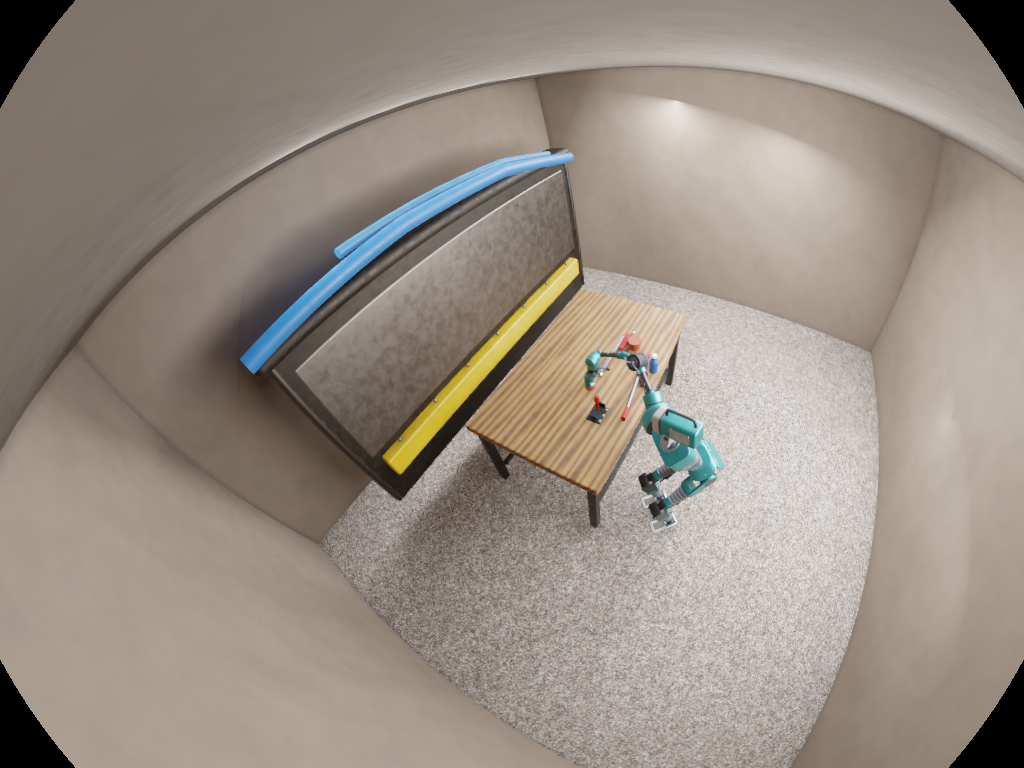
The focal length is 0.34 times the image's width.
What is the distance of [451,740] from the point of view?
101.6 centimetres

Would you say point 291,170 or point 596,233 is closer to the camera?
point 291,170

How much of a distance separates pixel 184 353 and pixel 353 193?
1.542m

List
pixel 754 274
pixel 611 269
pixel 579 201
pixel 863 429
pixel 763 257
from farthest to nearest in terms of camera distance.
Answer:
pixel 611 269 → pixel 579 201 → pixel 754 274 → pixel 763 257 → pixel 863 429

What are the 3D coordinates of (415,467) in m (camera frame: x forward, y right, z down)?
(2.487, -0.717, 0.620)

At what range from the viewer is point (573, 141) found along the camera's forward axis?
10.695 feet

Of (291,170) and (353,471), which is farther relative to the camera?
(353,471)

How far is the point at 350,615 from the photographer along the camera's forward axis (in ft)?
5.863

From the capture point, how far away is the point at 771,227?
2601 mm

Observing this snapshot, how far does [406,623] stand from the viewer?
210.3 centimetres

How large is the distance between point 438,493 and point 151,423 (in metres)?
2.287

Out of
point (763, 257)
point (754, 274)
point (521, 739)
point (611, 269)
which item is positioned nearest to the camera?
point (521, 739)

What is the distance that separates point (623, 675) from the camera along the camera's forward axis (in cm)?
159.5

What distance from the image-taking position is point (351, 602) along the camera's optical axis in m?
2.020

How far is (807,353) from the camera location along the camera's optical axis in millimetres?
2788

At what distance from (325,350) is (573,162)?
11.373 ft

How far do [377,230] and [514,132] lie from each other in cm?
233.3

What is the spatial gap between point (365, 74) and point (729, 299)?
4291 millimetres

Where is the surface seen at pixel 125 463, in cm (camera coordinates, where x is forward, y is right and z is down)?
(85.0, -174.5, 35.9)

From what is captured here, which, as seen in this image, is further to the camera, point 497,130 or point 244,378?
point 497,130

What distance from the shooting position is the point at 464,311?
2.384 meters

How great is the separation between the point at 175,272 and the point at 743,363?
178.47 inches

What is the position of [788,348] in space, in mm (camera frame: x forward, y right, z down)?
(2899, 2933, -377)
